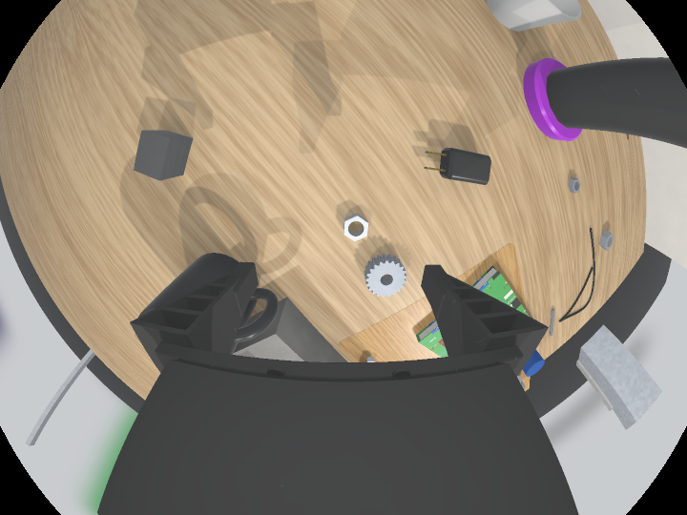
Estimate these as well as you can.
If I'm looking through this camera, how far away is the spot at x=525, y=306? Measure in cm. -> Approx. 24.7 cm.
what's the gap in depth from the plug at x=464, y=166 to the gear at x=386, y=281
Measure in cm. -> Approx. 5.6 cm.
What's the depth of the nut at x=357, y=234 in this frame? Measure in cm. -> Approx. 20.0 cm.
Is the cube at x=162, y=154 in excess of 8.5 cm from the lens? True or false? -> True.
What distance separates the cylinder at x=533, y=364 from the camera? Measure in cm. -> Approx. 24.2 cm.
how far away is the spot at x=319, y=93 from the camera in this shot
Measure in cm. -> Approx. 15.5 cm.
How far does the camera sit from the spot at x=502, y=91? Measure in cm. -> Approx. 14.6 cm.
